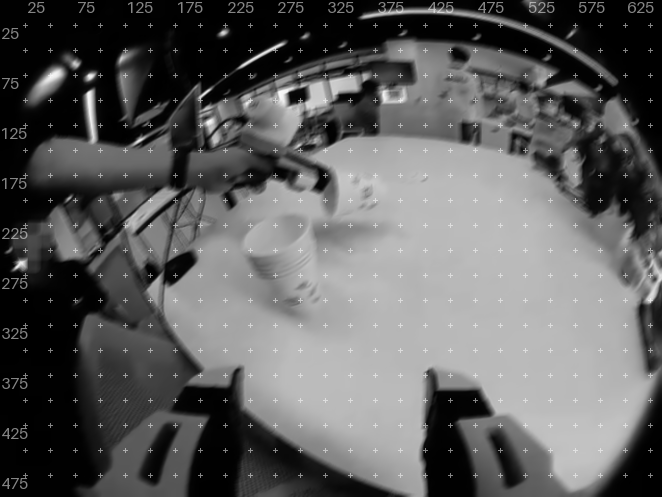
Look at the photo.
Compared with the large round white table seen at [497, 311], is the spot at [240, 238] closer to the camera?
No
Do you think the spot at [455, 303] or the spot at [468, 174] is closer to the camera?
The spot at [455, 303].
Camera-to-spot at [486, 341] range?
It's 7.6 inches away.
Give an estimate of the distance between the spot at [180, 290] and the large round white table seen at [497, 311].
~21.2 inches
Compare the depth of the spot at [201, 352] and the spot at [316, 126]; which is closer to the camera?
Should be the spot at [201, 352].
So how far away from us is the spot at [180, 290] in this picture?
Close to 14.3 inches.
